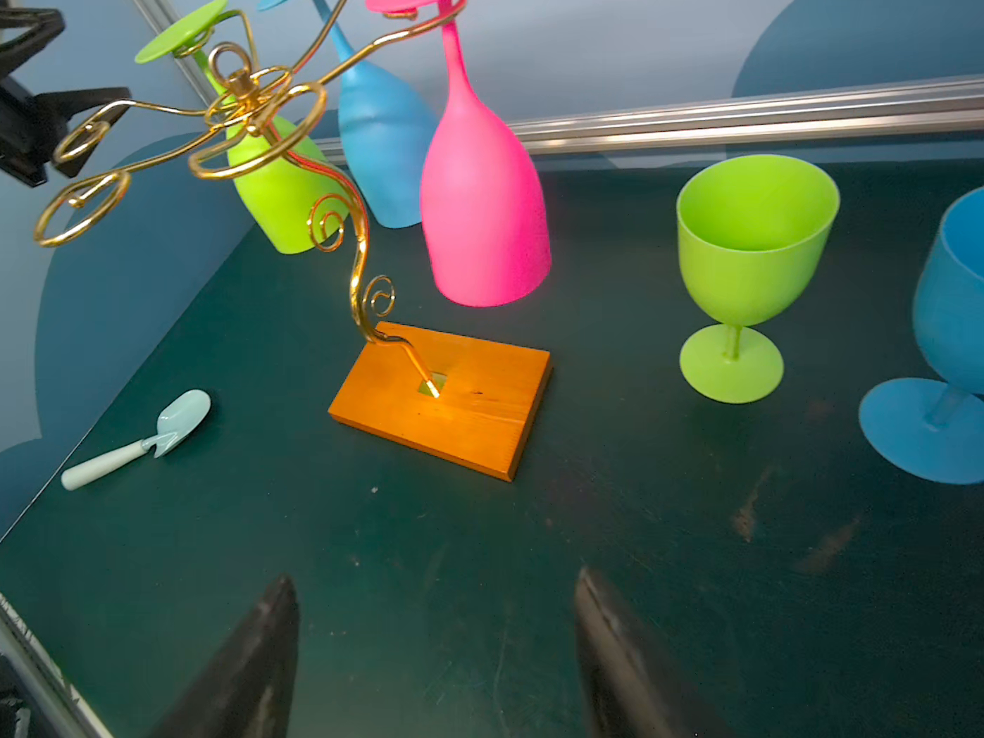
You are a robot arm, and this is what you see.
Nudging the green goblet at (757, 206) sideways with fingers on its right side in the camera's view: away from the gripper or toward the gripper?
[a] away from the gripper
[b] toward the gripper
[b] toward the gripper
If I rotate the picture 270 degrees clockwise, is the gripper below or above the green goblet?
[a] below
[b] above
[a] below
